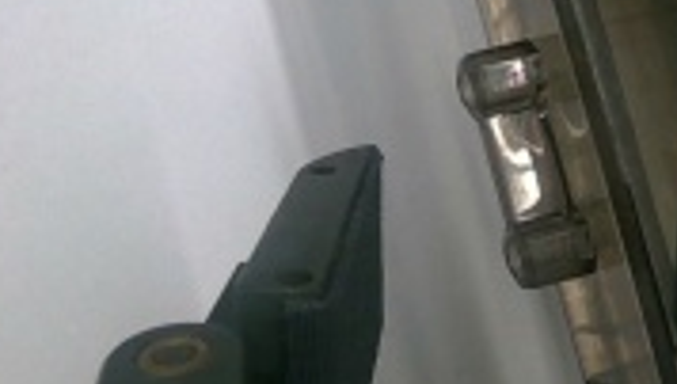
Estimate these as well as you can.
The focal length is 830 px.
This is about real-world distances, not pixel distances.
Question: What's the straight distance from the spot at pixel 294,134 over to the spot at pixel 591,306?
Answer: Roughly 7.0cm.

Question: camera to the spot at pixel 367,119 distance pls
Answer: Roughly 16.8cm.

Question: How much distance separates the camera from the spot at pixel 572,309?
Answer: Roughly 16.9cm.

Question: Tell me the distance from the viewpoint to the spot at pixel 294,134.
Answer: Roughly 16.6cm.

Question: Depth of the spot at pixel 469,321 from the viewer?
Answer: Roughly 16.6cm.

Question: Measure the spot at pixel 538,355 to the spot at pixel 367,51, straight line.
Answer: Roughly 7.2cm.

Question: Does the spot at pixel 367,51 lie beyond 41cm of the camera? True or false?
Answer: False.

